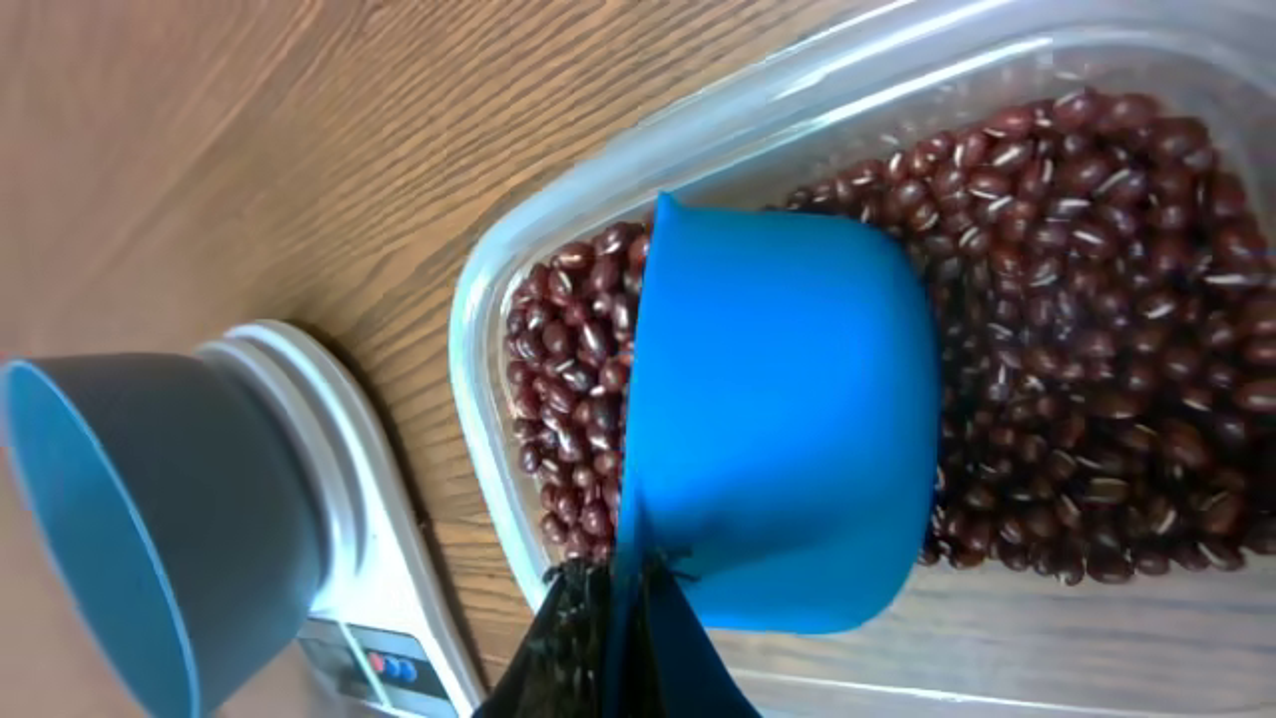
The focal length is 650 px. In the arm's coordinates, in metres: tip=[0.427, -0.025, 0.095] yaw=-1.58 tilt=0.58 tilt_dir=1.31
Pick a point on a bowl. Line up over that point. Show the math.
Bowl: at (162, 497)
Spot straight below the gripper: (833, 391)
Offset right in the picture ~ -0.198 m
Offset up in the picture ~ -0.050 m
Picture right, in the arm's axes = (cos(yaw), sin(yaw)) = (cos(-1.58), sin(-1.58)) = (-0.009, -1.000)
Picture up, in the arm's axes = (-sin(yaw), cos(yaw)) = (1.000, -0.009)
Move = offset right * picture right + offset up * picture up = -0.198 * (-0.009, -1.000) + (-0.050) * (1.000, -0.009) = (-0.048, 0.198) m
New position = tip + move = (0.427, -0.025) + (-0.048, 0.198) = (0.379, 0.173) m
Distance to move = sqrt((-0.048)**2 + 0.198**2) = 0.204 m
Lined up already (within 0.02 m)? 0.204 >= 0.02, so no
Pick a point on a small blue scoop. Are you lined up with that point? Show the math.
Small blue scoop: at (786, 399)
Spot straight below the gripper: (833, 391)
Offset right in the picture ~ 0.013 m (measured parallel to the ground, though from here the point appears left of the landing spot)
Offset up in the picture ~ 0.025 m
Picture right, in the arm's axes = (cos(yaw), sin(yaw)) = (cos(-1.58), sin(-1.58)) = (-0.009, -1.000)
Picture up, in the arm's axes = (-sin(yaw), cos(yaw)) = (1.000, -0.009)
Move = offset right * picture right + offset up * picture up = 0.013 * (-0.009, -1.000) + 0.025 * (1.000, -0.009) = (0.025, -0.013) m
New position = tip + move = (0.427, -0.025) + (0.025, -0.013) = (0.452, -0.038) m
Distance to move = sqrt(0.025**2 + (-0.013)**2) = 0.028 m
Lined up (within 0.02 m)? 0.028 >= 0.02, so no
